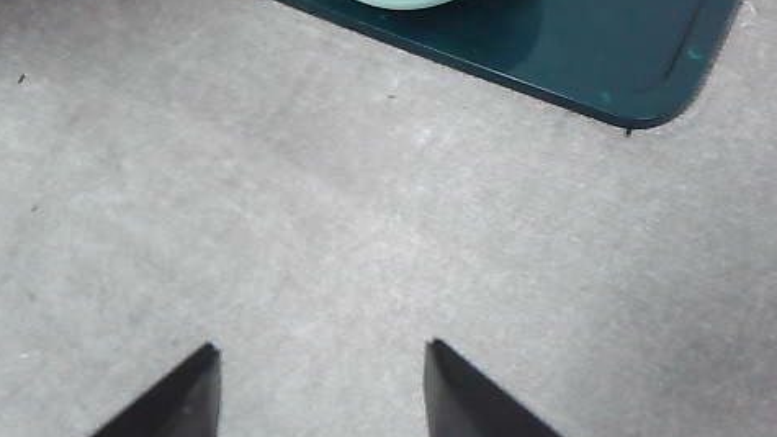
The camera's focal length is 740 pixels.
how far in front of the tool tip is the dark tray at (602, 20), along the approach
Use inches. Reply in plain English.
The fingertips would draw level with the dark tray at (602, 20) after a forward move of 9.2 inches.
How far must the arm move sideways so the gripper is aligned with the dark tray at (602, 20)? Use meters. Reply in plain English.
Seen from the wrist camera, the dark tray at (602, 20) is offset from the fingertips by 0.127 meters right.
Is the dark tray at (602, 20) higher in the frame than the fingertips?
Yes.
